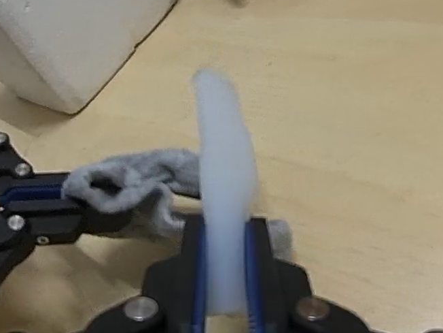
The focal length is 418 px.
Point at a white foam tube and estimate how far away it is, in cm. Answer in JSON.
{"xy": [224, 148], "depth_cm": 14.0}
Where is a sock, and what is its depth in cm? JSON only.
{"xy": [129, 185], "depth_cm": 15.1}
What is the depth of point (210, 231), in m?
0.117
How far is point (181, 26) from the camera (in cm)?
37.9
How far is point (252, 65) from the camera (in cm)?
29.3
